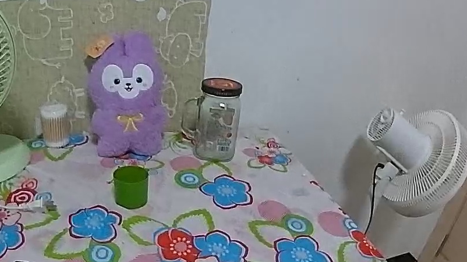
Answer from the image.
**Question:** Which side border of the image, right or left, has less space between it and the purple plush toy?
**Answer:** left

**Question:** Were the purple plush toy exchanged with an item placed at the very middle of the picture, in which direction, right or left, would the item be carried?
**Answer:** left

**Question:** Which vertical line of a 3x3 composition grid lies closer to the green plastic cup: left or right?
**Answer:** left

